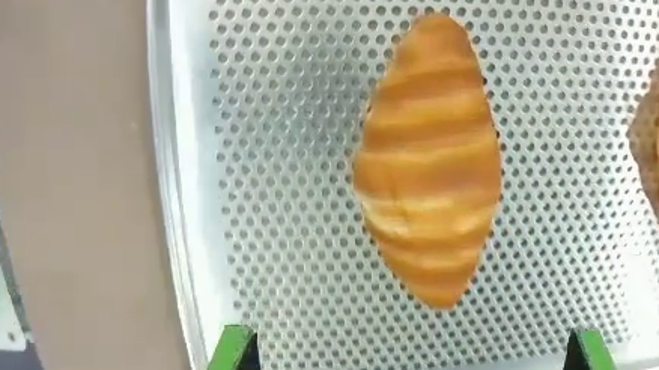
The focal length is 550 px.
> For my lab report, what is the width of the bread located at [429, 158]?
6.4 cm
